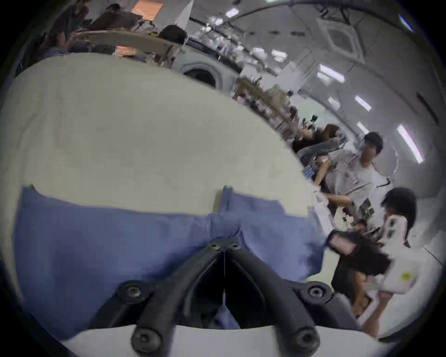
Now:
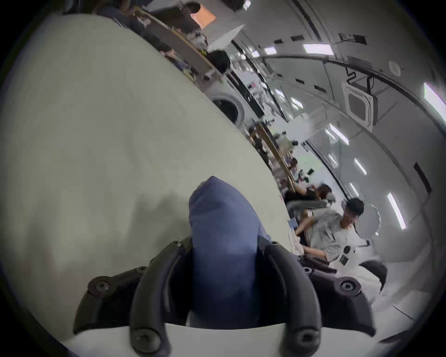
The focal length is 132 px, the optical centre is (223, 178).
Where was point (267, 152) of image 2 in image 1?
[264, 110]
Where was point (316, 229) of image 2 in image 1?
[337, 172]
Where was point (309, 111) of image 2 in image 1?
[294, 59]
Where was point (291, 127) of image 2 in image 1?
[281, 79]
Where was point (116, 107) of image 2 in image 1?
out of view
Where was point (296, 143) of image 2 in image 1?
[291, 93]
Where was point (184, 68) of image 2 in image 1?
[146, 58]
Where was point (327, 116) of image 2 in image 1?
[314, 58]
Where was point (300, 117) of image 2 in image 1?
[287, 68]
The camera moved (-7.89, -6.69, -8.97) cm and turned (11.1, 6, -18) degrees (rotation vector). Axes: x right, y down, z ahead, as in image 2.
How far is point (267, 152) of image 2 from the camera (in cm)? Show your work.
Match in image 1: (264, 110)
Lens distortion: too large to triangulate
Depth ~ 437.2 cm
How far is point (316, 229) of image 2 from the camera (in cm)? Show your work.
Match in image 1: (337, 172)
Lens distortion: too large to triangulate
Depth ~ 99.4 cm
